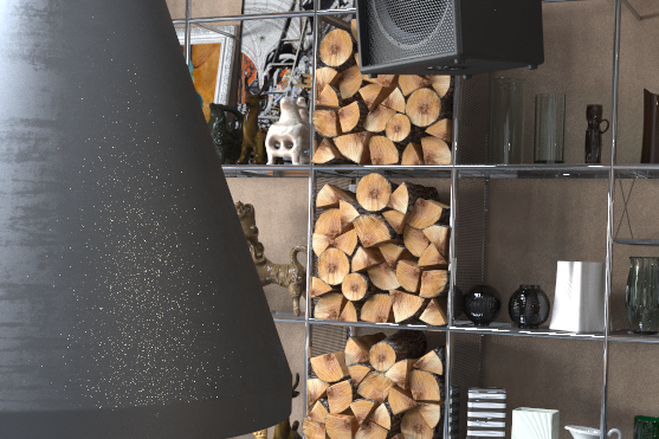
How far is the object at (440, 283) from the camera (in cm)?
385.1
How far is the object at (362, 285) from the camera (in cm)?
393.8
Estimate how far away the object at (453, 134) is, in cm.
383.0
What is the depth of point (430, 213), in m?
3.815
